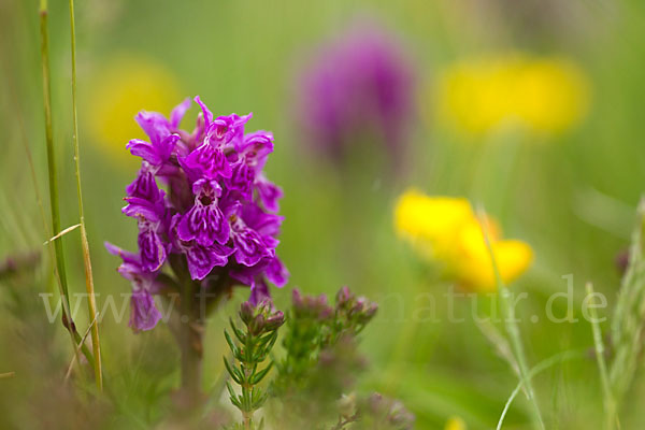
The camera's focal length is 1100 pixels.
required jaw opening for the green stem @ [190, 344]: 4 millimeters
